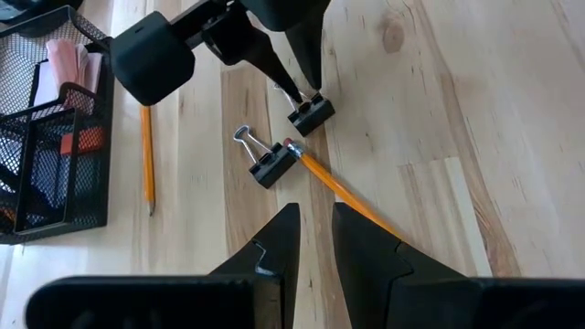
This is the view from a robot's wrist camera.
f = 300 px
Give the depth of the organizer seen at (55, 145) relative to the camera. 294 mm.
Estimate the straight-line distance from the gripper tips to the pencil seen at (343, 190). 107 mm from the fingertips.
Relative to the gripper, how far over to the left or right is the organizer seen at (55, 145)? Roughly 251 mm left for the organizer seen at (55, 145).
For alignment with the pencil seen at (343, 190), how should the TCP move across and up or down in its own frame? In the end effector's frame, pointing the fingers straight at the pencil seen at (343, 190) calls for a shift of 25 mm right and 33 mm down.
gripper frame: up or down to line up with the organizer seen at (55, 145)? To aim directly at the organizer seen at (55, 145), the end effector must shift, in its own frame, down.
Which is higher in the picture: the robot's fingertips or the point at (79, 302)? The robot's fingertips are higher in the picture.
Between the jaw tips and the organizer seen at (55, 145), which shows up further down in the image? The jaw tips are further down in the image.
